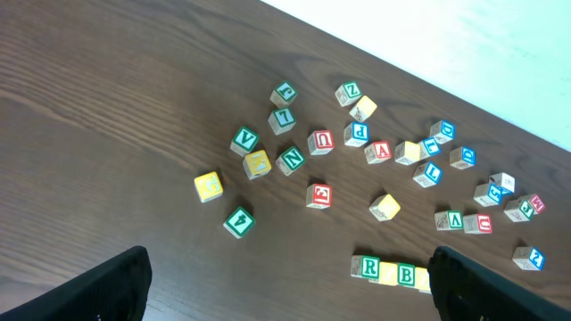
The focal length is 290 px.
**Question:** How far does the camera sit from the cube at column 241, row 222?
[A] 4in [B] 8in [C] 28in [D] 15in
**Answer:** [D]

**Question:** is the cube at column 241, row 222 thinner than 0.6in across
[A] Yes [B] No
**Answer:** [B]

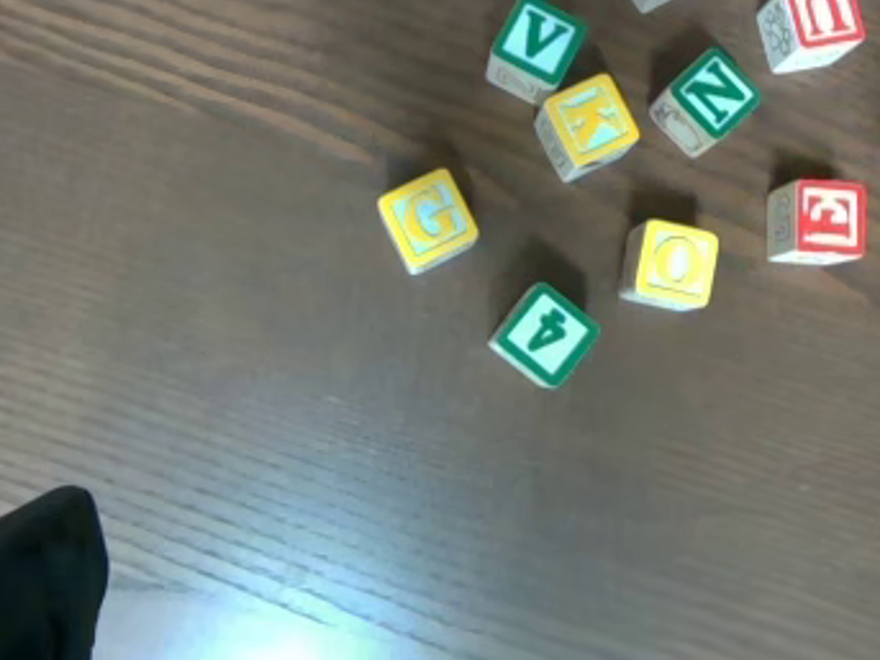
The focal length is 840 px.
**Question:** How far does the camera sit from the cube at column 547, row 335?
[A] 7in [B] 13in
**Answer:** [B]

